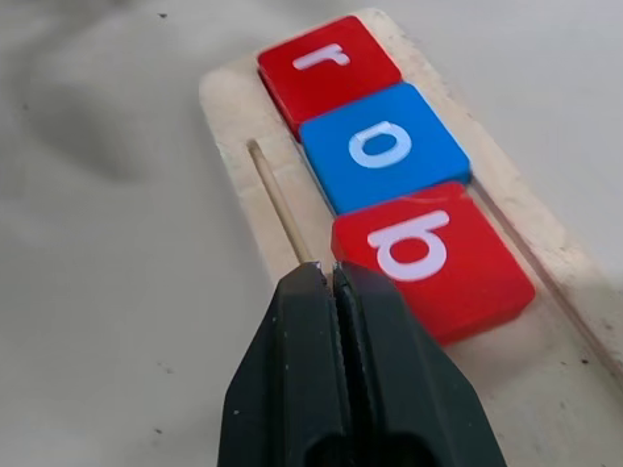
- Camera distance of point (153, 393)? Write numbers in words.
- one hundred ten millimetres
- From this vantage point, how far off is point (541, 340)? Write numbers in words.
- one hundred four millimetres
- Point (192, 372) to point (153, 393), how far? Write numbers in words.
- ten millimetres
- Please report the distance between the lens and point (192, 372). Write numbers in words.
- one hundred eleven millimetres
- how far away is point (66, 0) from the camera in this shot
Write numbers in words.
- one hundred ninety-three millimetres
